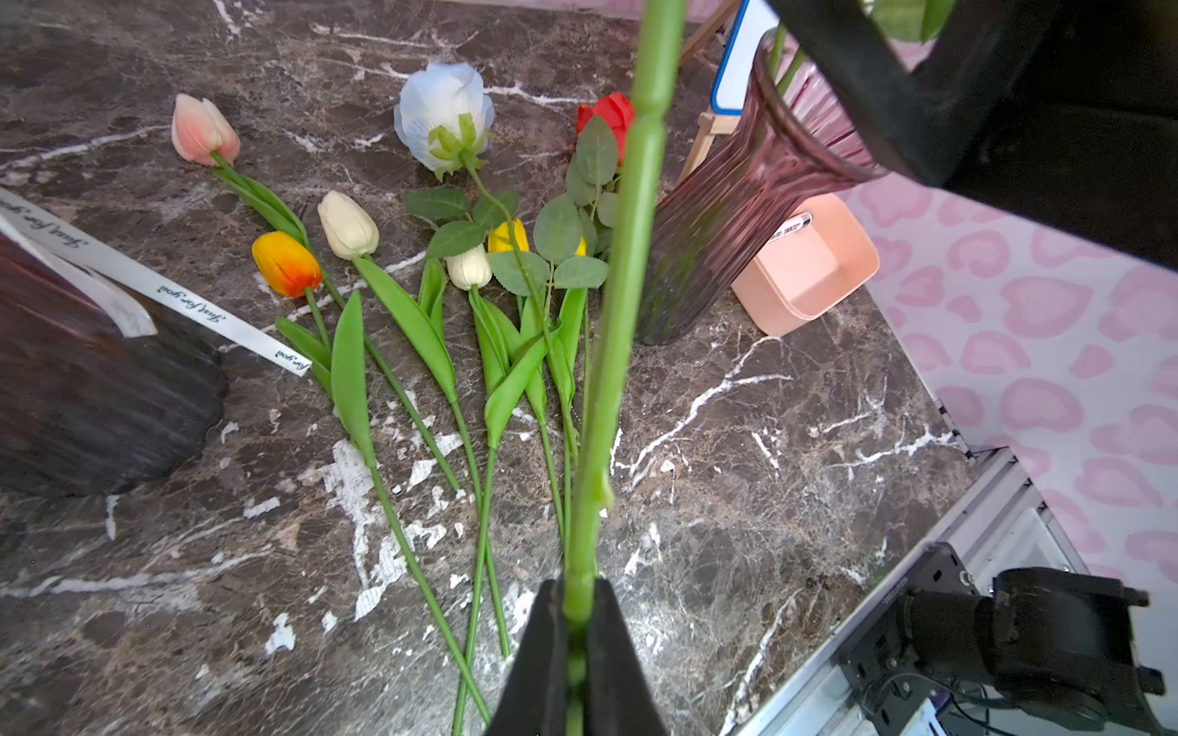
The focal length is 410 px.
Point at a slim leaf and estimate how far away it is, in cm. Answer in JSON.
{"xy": [439, 203], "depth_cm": 34.4}
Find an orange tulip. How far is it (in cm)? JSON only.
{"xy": [288, 267], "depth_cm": 28.0}
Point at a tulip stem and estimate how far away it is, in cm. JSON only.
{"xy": [382, 494], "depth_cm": 27.1}
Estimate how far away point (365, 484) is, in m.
0.28
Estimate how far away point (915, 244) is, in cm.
57.4
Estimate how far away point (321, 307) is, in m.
0.31
